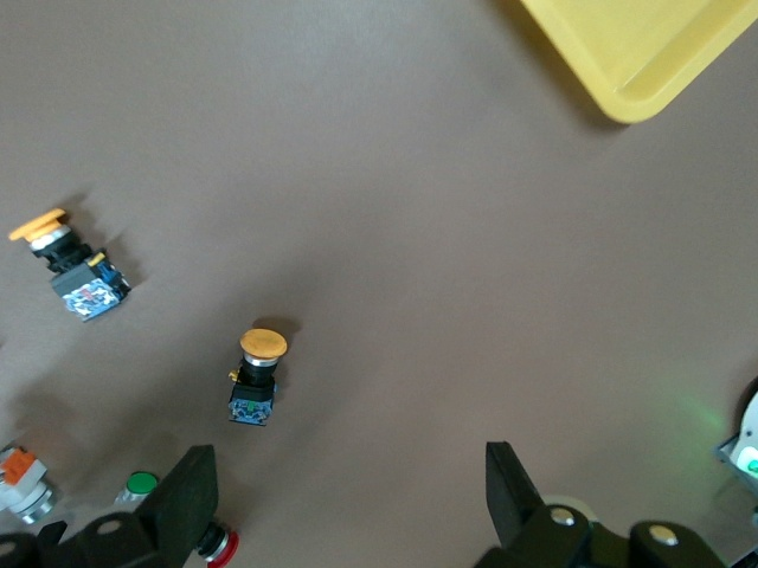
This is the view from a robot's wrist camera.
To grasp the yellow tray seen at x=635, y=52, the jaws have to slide right.
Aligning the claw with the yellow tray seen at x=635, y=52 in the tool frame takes 0.21 m right and 0.22 m up.
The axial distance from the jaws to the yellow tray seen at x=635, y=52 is 0.22 m.
